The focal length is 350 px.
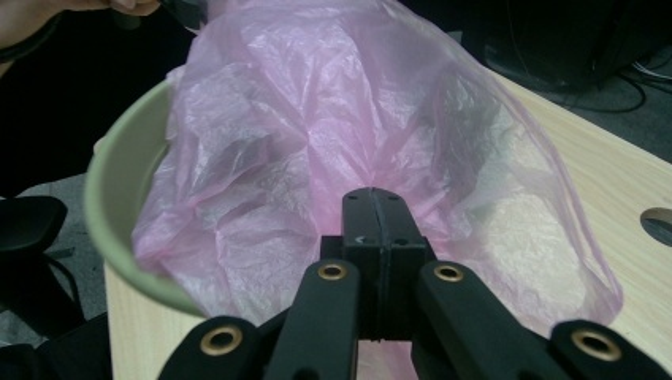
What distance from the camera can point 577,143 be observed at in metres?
0.42

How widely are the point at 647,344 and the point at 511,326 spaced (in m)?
0.32

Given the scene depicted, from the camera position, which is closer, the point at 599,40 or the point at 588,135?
the point at 588,135

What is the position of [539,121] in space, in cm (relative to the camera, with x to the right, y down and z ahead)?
(27.1, -9.2, 45.6)

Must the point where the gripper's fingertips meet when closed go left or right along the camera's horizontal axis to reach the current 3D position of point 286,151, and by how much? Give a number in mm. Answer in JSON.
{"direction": "left", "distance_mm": 29}

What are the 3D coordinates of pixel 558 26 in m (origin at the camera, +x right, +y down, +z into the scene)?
(0.895, -0.659, 1.372)

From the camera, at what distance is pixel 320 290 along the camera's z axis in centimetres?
6.5

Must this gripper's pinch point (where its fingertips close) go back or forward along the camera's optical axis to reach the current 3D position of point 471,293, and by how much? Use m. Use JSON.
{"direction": "back", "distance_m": 0.049}

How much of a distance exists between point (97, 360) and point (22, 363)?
0.07 meters

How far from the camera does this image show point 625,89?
155.1 centimetres

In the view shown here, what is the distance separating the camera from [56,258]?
125.5 centimetres

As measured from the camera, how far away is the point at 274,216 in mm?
129

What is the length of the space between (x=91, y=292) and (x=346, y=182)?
1351mm

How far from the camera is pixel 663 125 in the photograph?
137.4cm

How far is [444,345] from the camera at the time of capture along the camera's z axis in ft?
0.19

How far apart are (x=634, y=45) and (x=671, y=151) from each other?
489mm

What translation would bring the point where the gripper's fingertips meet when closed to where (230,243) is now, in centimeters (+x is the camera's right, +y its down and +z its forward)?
(-4.7, 1.3, 1.2)

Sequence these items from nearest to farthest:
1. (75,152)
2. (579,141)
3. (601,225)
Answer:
(601,225) → (579,141) → (75,152)

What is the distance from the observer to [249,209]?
0.13 m

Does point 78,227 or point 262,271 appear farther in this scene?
point 78,227

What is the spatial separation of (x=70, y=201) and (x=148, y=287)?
167.6 centimetres

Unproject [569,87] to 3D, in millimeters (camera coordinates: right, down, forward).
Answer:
(1064, -464, 1553)

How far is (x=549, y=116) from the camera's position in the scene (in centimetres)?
46.0

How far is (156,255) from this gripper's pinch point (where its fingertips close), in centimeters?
8.0

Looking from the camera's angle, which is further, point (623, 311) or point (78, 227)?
point (78, 227)

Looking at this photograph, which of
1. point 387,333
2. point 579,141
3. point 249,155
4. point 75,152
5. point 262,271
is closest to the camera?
point 387,333

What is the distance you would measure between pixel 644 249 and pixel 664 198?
0.08 metres
